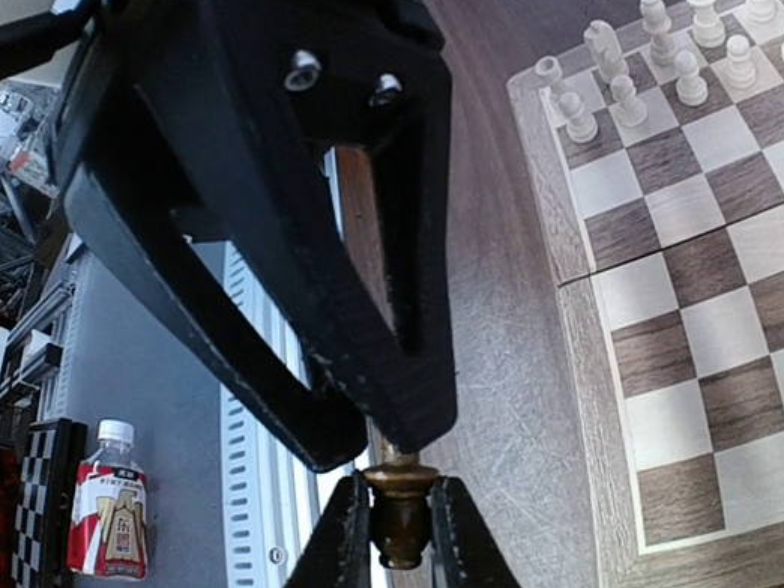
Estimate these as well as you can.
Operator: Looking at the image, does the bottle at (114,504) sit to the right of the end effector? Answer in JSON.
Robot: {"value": false}
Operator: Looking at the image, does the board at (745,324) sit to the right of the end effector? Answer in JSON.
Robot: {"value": true}
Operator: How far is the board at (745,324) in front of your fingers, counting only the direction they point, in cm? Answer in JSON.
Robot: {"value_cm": 7.2}
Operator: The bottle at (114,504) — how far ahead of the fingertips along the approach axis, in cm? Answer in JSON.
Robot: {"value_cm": 13.7}
